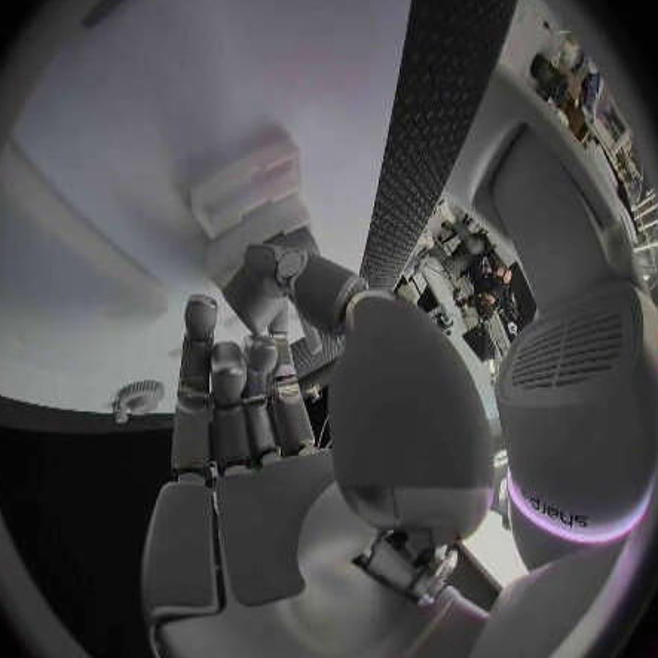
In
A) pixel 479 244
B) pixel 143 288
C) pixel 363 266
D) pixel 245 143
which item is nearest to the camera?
pixel 245 143

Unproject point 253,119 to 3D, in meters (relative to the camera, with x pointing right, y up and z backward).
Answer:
(-0.032, 0.075, -0.066)

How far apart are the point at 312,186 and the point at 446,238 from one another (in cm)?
265.0

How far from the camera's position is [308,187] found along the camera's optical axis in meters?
0.112

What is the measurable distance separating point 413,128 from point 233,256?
0.477 feet

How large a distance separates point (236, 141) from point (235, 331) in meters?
0.154

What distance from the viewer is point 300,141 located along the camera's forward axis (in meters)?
0.086

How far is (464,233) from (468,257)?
0.302 metres

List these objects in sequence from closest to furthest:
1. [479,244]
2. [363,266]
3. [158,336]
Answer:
[158,336] < [363,266] < [479,244]

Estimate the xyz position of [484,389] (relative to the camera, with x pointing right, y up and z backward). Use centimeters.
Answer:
(258.4, -77.7, -266.8)

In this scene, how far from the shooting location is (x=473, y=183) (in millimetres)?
216

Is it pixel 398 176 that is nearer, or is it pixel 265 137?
pixel 265 137

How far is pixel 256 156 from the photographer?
8.1 centimetres

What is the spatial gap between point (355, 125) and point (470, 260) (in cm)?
246.8

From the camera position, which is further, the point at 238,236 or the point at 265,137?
the point at 238,236

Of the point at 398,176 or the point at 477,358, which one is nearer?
the point at 398,176

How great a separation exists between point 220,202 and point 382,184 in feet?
0.410

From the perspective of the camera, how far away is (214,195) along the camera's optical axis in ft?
0.273

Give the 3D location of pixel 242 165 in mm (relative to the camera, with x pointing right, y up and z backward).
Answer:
(-41, 65, -80)

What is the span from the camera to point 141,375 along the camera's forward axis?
0.512 feet

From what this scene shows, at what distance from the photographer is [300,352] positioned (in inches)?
16.23

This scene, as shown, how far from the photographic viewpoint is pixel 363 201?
14.6 centimetres

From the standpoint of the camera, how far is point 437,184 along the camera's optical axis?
0.180 m
